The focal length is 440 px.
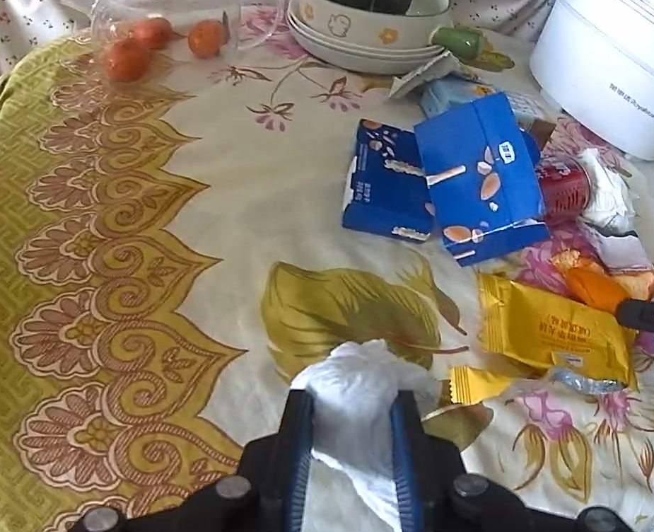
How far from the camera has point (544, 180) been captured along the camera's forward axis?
0.883 feet

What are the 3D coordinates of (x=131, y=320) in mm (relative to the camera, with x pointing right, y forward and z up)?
(-108, 221, -29)

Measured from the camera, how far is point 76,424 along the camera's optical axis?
18.2cm

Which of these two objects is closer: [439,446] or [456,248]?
[439,446]

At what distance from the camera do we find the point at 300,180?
300 mm

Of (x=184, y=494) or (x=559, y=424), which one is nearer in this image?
(x=184, y=494)

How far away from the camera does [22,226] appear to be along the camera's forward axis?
24.1cm

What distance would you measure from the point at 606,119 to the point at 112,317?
1.623 feet

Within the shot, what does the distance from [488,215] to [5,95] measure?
0.441 metres

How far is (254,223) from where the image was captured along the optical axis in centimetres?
27.1

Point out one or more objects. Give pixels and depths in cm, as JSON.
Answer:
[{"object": "blue snack box", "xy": [486, 183], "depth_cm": 25.4}, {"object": "round table", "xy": [100, 247], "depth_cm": 24.3}, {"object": "white electric pot", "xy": [623, 63], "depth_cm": 33.4}, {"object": "crumpled white tissue", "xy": [362, 388], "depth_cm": 11.9}]

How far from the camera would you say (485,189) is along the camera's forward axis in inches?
10.00

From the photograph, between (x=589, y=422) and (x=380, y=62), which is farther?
(x=380, y=62)

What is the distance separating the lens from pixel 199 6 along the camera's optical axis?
311mm

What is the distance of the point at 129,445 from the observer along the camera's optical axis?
0.183 meters

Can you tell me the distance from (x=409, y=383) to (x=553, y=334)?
17.4 centimetres

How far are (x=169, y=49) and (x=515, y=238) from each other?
36.1 cm

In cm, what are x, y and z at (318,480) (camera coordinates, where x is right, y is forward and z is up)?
(-0.5, 19.0, -10.2)
